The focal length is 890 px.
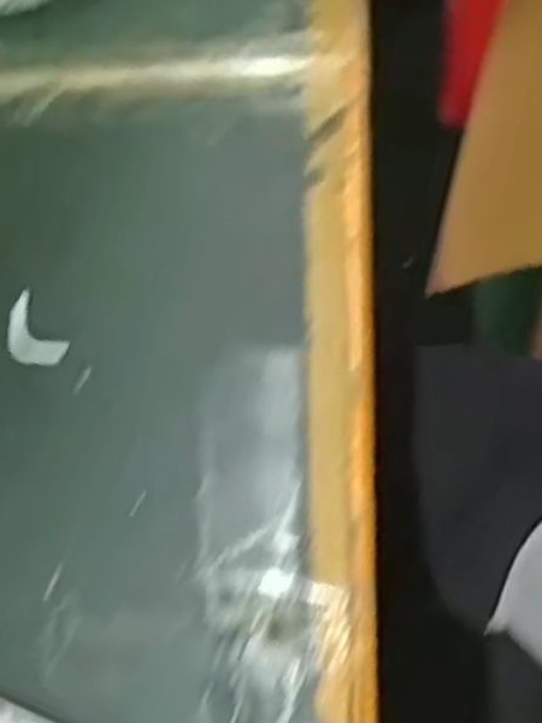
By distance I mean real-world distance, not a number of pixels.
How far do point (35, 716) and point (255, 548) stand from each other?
11.0 centimetres

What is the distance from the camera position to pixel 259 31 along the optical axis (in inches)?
17.77

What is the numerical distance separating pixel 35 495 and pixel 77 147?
16.8 centimetres

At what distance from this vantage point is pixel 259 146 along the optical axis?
1.398 feet

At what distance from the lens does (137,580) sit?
39.1 cm

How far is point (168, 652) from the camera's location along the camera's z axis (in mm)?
382

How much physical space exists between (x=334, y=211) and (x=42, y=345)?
15.1 centimetres

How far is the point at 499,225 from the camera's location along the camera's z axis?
0.747 metres

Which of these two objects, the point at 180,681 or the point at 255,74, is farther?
the point at 255,74

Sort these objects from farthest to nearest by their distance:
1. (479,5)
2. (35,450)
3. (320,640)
(479,5)
(35,450)
(320,640)

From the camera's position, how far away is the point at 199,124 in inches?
16.92

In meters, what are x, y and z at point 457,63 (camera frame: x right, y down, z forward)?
(0.250, -0.401, 1.180)

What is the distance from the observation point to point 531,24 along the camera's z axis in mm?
733

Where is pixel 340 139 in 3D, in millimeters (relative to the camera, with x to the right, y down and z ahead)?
(34, -108, 428)

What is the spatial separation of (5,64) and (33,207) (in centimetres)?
9.1

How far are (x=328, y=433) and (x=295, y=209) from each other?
10.6 cm

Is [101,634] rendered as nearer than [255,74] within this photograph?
Yes

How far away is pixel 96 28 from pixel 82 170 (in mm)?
95

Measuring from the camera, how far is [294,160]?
42.6 centimetres

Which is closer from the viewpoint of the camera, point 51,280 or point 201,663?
point 201,663

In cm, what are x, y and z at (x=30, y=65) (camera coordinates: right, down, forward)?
(-12.7, -15.7, 46.6)

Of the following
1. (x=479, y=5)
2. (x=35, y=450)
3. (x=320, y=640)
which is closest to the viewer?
(x=320, y=640)

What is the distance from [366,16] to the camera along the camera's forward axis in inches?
17.55
